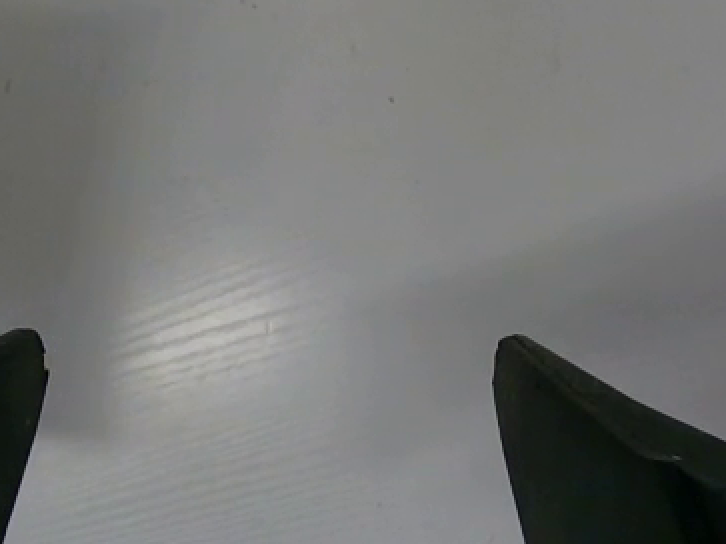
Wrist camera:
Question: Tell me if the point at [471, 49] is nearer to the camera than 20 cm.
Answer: nope

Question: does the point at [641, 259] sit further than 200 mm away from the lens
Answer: yep

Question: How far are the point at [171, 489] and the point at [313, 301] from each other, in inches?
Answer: 4.0 in

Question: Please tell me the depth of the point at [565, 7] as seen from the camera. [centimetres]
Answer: 32.6 cm

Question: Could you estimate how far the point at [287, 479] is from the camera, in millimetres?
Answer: 331 mm

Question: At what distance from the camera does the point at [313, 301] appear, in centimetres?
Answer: 33.2 cm

